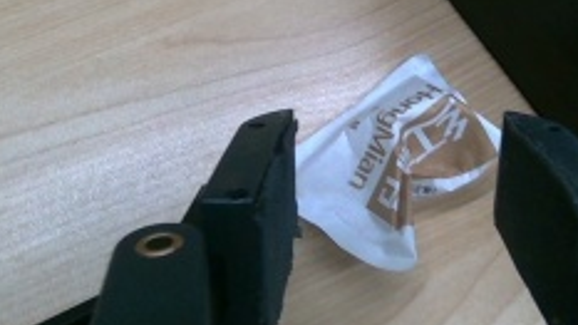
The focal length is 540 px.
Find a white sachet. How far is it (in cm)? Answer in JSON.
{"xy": [408, 147], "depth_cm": 14.5}
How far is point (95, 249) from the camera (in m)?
0.13
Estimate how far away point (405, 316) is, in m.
0.14
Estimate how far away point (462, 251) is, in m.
0.15
